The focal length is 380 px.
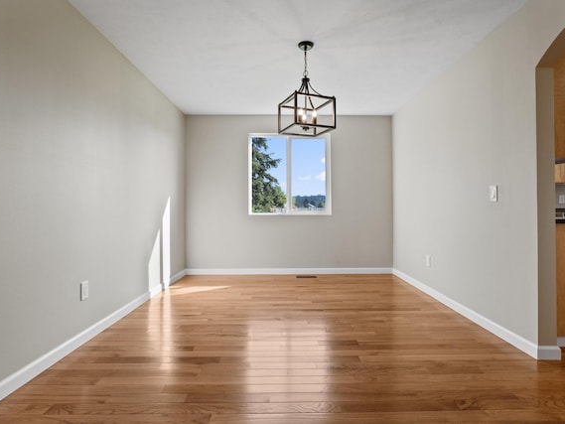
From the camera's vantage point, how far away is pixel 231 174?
5775 mm

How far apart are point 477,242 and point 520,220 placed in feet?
2.11

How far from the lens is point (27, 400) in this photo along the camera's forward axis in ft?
6.41

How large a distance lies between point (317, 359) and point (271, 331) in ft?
2.26

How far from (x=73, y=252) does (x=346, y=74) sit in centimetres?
309

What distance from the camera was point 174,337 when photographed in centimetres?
295

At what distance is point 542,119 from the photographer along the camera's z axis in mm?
2458

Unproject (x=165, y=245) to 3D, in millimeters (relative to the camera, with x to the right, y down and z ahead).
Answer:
(-1479, 426, 4792)

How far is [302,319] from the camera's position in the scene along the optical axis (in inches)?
134

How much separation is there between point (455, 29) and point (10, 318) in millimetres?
3611

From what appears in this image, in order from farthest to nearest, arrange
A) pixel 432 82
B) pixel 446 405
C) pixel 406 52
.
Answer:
pixel 432 82, pixel 406 52, pixel 446 405

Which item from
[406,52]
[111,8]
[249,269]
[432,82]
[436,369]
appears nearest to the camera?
[436,369]

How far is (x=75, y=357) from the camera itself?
252 cm

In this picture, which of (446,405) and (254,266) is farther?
(254,266)

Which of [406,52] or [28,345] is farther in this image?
[406,52]

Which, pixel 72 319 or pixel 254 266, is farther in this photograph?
pixel 254 266

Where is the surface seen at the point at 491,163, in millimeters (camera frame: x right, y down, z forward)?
(1670, -390, 3005)

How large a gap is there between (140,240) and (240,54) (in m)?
2.10

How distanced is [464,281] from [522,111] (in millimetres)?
1597

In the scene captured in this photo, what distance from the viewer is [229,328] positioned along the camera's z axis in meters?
3.16

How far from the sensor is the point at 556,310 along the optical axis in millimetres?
2525

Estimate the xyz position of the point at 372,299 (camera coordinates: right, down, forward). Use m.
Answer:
(1.00, 0.96, 4.15)

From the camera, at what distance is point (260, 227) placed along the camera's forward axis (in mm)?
5797
